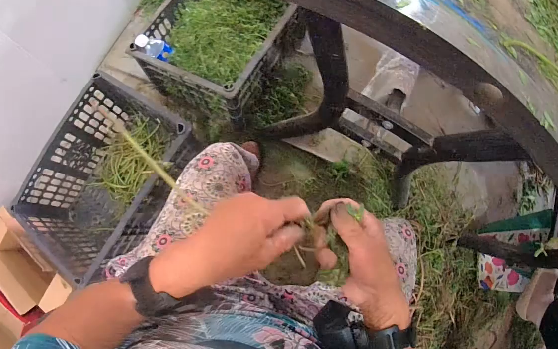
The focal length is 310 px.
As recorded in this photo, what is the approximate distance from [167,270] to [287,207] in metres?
0.12

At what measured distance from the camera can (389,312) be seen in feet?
0.89

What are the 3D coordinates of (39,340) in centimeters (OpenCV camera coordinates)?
(-20.5, 14.7, 17.7)

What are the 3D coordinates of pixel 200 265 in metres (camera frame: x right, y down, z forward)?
(-0.062, 0.074, 0.235)

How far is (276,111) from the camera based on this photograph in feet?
3.18

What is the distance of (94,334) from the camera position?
0.21 meters

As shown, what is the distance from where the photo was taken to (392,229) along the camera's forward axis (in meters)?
0.48

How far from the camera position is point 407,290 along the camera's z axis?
0.42m

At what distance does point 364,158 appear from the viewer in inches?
38.14

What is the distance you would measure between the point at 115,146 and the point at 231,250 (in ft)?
2.78

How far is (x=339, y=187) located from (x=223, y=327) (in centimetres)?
72.0

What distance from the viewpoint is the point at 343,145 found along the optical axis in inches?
38.01

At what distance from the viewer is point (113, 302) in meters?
0.22

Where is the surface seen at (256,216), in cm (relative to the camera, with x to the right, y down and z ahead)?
(-1.8, 3.4, 24.7)

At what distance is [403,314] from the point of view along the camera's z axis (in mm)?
269
